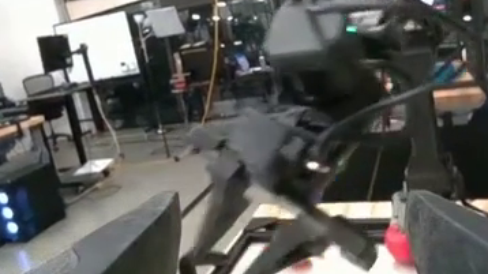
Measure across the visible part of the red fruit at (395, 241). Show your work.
Real size: about 6.5 cm
Edges: (391, 224), (402, 263)
Size in the image = sqrt((402 - 391)^2 + (263 - 224)^2) = 41 px
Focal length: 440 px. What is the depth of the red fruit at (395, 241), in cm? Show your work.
Depth = focal length * real size / size in the image = 440 * 6.5 / 41 = 69.8 cm
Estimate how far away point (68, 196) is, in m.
3.973
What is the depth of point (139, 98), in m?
5.074
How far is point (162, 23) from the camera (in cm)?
473.1
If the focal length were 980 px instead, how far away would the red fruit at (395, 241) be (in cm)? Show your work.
Depth = focal length * real size / size in the image = 980 * 6.5 / 41 = 155.4 cm
